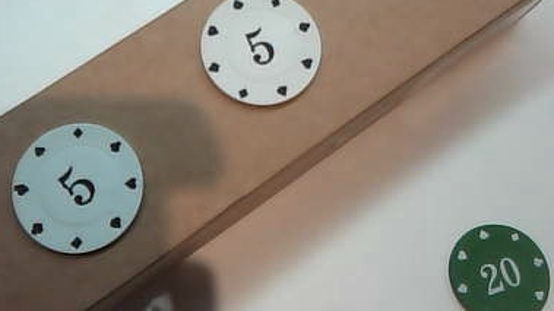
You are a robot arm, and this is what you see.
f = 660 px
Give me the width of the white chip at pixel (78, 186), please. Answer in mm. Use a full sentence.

Measured across, the white chip at pixel (78, 186) comes to 38 mm.

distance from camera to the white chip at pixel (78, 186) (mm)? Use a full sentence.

The image puts the white chip at pixel (78, 186) at a depth of 197 mm.

